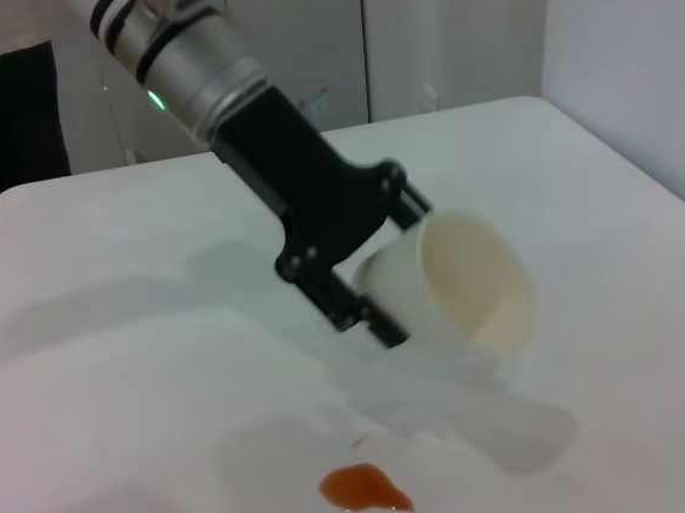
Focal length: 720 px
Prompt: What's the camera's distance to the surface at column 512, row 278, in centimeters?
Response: 39.2

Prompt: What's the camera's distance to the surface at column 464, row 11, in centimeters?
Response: 109.3

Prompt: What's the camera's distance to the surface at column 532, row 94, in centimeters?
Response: 93.7

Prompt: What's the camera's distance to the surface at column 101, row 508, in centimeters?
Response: 42.4

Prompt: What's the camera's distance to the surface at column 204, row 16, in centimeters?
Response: 36.2

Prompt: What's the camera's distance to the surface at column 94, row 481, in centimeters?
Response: 44.1

